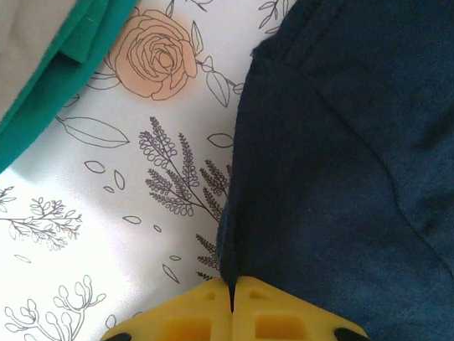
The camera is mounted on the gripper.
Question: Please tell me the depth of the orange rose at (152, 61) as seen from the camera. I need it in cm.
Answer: about 10.3 centimeters

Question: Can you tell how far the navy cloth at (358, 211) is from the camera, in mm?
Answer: about 115 millimeters

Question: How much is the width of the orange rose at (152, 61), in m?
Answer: about 0.024 meters

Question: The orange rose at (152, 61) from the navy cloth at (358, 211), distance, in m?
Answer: about 0.086 meters

